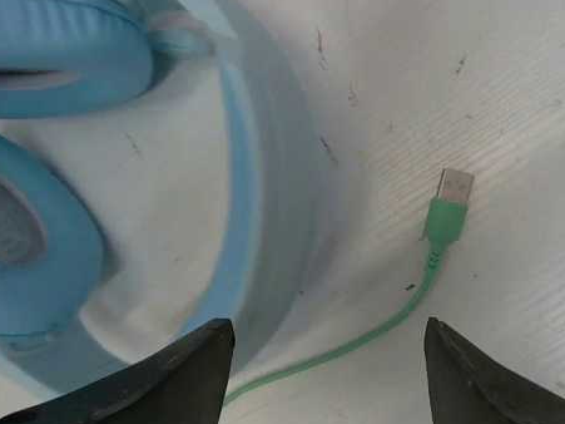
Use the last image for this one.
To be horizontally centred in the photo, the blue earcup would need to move right.
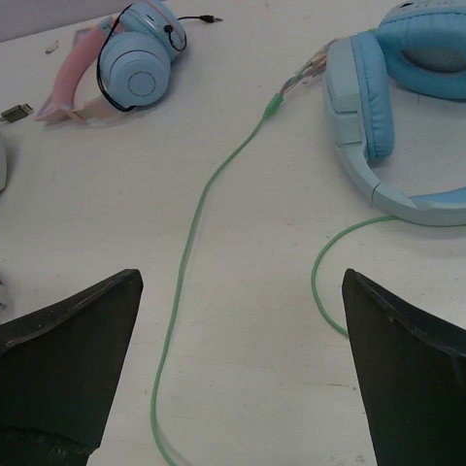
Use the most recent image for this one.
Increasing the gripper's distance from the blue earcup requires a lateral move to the left.
